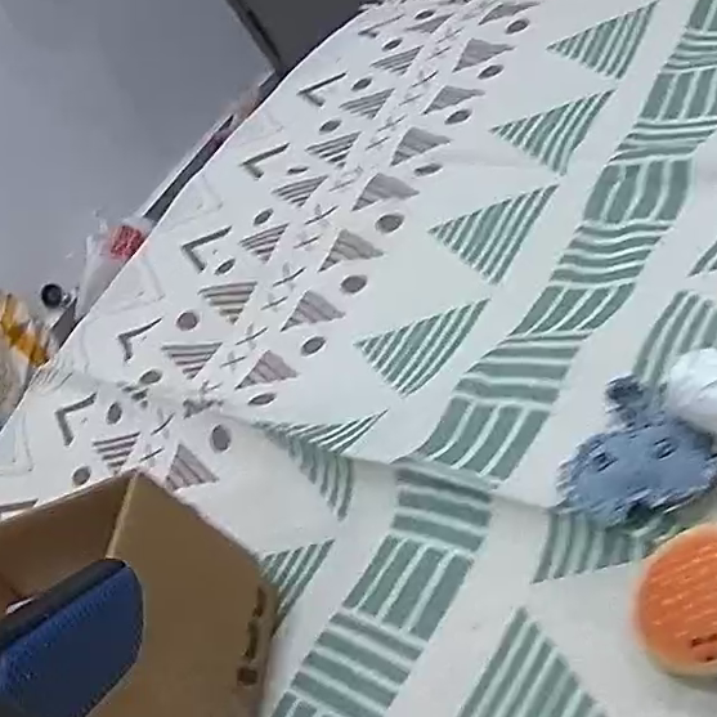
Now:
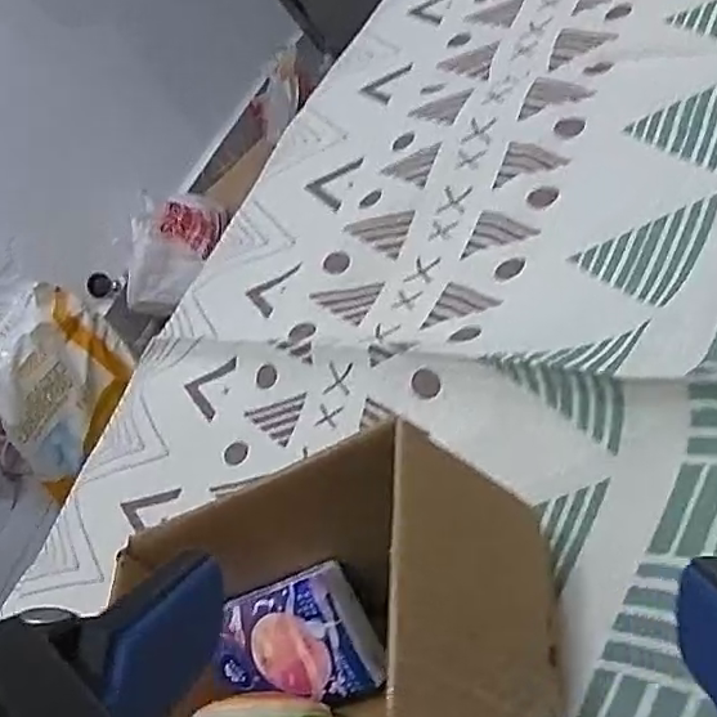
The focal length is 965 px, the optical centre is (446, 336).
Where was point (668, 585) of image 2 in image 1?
[348, 633]
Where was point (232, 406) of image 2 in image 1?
[85, 435]
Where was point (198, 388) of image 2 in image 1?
[65, 415]
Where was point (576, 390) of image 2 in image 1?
[321, 462]
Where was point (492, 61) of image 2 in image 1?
[349, 150]
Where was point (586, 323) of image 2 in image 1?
[349, 404]
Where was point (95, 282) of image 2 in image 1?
[49, 292]
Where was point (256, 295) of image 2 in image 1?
[125, 340]
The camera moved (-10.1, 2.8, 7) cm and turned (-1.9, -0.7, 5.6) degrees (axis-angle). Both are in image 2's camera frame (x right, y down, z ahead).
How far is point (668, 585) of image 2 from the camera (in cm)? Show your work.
Same point in image 1: (348, 633)
Lens distortion: too large to triangulate
Depth by eye ≈ 32.1 cm
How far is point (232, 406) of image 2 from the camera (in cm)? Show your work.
Same point in image 1: (85, 435)
Lens distortion: too large to triangulate
Depth by eye ≈ 53.5 cm
